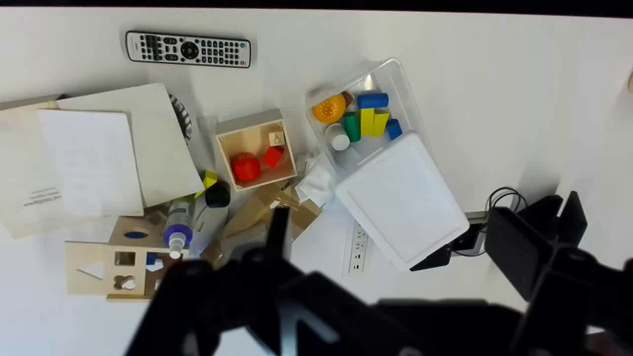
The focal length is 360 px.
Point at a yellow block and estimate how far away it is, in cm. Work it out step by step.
Pixel: (366, 111)
Opposite edges: (367, 108), (367, 134)
Apparent size = 134 - 108 = 26 px
Physical size ≈ 5.6 cm
Depth = focal length · physical size / apparent size = 360 · 5.6 / 26 = 77.5 cm
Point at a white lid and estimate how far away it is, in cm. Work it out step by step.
Pixel: (394, 194)
Opposite edges: (365, 229), (441, 178)
Apparent size = √((441 - 365)² + (229 - 178)²) = 92 px
Physical size ≈ 18.6 cm
Depth = focal length · physical size / apparent size = 360 · 18.6 / 92 = 72.8 cm
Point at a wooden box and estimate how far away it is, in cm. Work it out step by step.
Pixel: (243, 134)
Opposite edges: (247, 116), (264, 184)
Apparent size = √((264 - 247)² + (184 - 116)²) = 70 px
Physical size ≈ 14.2 cm
Depth = focal length · physical size / apparent size = 360 · 14.2 / 70 = 73.0 cm
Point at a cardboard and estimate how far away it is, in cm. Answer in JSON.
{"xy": [275, 194], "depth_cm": 79.9}
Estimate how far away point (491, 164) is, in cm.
93.2
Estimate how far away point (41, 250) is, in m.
0.76
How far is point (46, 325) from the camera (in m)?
0.85
